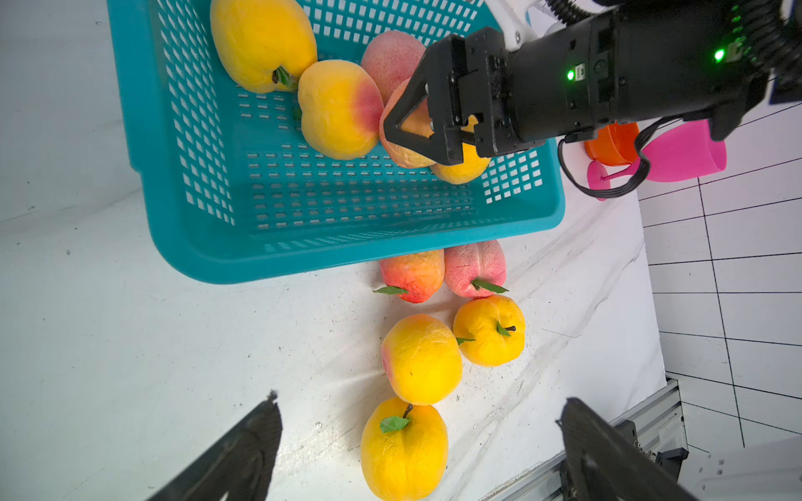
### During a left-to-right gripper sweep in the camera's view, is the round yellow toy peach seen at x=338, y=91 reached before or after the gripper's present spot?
Before.

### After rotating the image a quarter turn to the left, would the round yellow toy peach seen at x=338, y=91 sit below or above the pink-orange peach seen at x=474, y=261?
Below.

